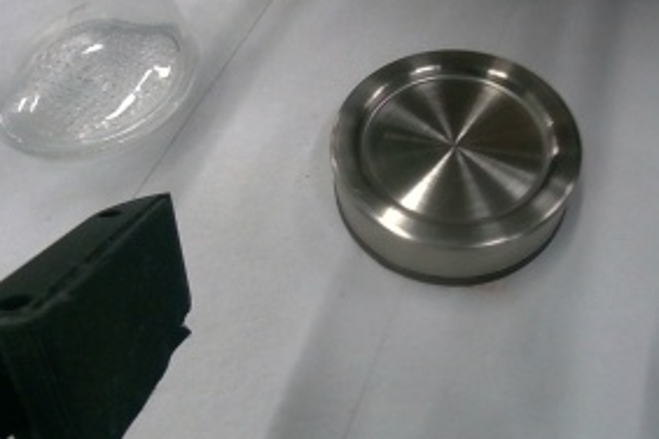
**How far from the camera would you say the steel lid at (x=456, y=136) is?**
Roughly 14.9 cm.

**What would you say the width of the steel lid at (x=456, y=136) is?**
I'd estimate 6.9 cm.

